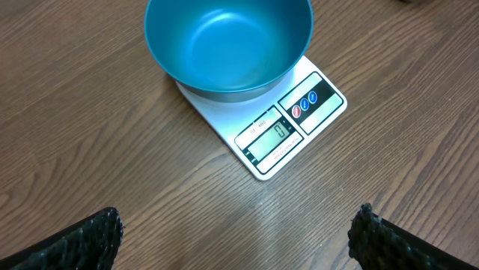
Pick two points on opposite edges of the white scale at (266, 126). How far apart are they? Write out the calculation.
Actual size ≈ 15.0 cm
Edge pixels: (219, 135), (306, 58)
Apparent size = sqrt((306 - 219)^2 + (135 - 58)^2) = 116 px
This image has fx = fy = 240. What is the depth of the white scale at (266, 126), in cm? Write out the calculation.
Depth = focal length * actual size / apparent size = 240 * 15.0 / 116 = 31.0 cm
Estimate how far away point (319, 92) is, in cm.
30.5
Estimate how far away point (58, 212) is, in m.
0.284
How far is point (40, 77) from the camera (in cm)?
33.7
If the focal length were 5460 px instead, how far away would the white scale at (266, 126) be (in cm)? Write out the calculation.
Depth = focal length * actual size / apparent size = 5460 * 15.0 / 116 = 706.0 cm
